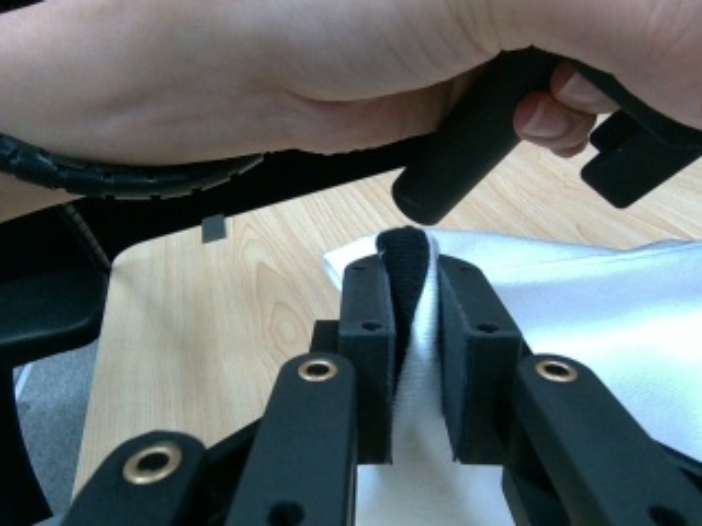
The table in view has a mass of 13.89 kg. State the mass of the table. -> The table has a mass of 13.89 kg.
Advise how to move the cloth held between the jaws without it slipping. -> Keep the jaws firmly closed on the pinched fold and lift slowly so the rest of the cloth follows without snagging.
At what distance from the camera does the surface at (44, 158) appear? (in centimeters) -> 12.3 cm
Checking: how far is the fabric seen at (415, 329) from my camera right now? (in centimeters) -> 9.2 cm
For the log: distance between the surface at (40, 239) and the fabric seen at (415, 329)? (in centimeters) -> 40.7 cm
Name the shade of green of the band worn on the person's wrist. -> The band on the wrist isn't green; it is black or very dark.
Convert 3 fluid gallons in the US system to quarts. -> 3 US gallons is equal to 12 US quarts.
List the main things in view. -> Tabletop, white cloth, black gripper, hand, dark wristband
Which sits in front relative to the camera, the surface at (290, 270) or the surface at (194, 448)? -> the surface at (194, 448)
